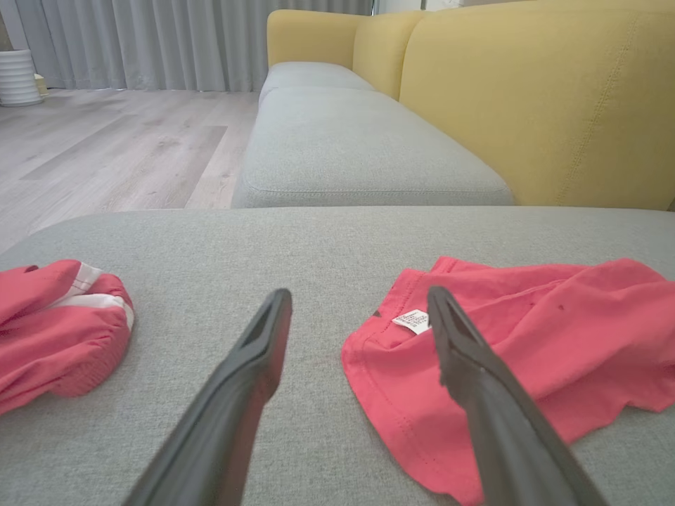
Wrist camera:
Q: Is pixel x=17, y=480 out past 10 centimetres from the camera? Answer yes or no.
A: yes
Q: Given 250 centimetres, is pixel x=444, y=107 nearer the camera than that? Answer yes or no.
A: yes
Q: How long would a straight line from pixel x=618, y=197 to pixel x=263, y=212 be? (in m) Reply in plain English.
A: From pixel x=618, y=197 to pixel x=263, y=212 it is 0.669 metres.
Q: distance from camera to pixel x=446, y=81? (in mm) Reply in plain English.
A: Pixel x=446, y=81 has a depth from the camera of 1086 millimetres.
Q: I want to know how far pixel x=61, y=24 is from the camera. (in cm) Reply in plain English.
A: Along the camera's viewing axis, pixel x=61, y=24 is 304.3 centimetres out.
